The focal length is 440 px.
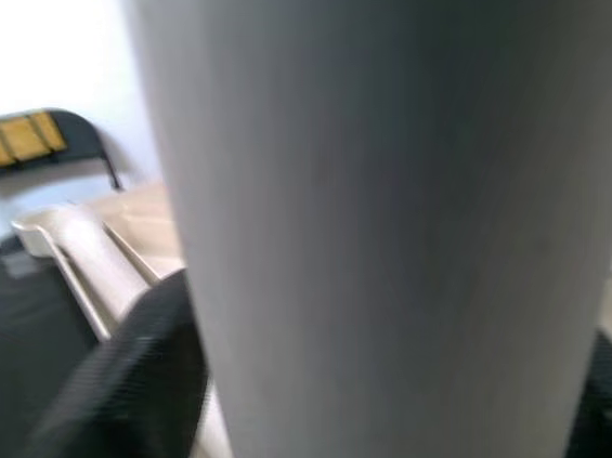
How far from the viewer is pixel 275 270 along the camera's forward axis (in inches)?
1.95

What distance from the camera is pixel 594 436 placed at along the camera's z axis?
0.196ft

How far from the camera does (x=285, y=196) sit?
0.148 ft

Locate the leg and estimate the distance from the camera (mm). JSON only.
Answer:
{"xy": [388, 249], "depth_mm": 45}

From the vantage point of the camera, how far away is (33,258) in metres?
0.469

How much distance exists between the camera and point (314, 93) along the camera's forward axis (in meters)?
0.040

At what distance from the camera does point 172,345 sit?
0.217 feet

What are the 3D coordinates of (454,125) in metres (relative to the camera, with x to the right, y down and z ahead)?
(0.014, -0.009, 0.040)

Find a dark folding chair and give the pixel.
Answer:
(20, 151)

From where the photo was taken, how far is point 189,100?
0.046 metres

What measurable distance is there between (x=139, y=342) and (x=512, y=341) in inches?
1.99

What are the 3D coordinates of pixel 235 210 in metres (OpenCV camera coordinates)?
(-0.008, -0.002, 0.049)

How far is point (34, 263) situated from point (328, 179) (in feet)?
1.670

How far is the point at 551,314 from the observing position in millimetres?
51

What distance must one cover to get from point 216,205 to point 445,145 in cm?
2.5
